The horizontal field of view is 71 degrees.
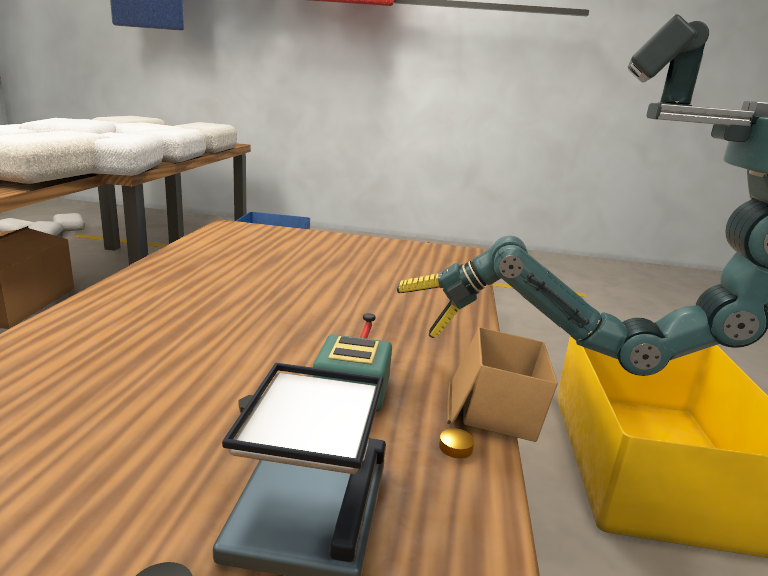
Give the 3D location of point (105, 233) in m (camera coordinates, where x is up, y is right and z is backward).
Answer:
(0.407, -2.081, -4.047)

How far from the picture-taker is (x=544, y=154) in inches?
185.72

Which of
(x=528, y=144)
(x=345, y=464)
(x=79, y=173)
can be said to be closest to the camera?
(x=345, y=464)

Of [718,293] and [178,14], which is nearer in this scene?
[718,293]

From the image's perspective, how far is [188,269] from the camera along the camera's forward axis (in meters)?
1.59

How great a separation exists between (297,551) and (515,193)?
4563 millimetres

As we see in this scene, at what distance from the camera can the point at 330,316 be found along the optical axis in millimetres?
1354

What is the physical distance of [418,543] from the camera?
2.308 feet

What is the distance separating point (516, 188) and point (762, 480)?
11.545ft

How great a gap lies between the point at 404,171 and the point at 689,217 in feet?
8.30

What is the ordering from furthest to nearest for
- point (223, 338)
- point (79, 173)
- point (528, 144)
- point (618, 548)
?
point (528, 144) → point (79, 173) → point (618, 548) → point (223, 338)

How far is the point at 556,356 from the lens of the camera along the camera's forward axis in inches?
117.93

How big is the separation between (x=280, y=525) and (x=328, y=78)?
181.18 inches

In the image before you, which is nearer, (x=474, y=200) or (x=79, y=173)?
(x=79, y=173)

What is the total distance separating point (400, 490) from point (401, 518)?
0.06 metres

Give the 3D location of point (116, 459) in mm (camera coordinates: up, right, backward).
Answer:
(-256, -399, -807)

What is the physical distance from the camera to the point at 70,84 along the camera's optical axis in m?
5.06

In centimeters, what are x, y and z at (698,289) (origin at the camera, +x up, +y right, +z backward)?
(-1.2, 250.2, -430.9)

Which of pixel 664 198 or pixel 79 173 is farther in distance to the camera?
pixel 664 198

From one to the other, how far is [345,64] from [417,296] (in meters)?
3.73

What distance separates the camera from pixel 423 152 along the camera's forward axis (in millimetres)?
4847

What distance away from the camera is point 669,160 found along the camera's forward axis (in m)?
4.60

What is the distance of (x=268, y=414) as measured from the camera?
673mm
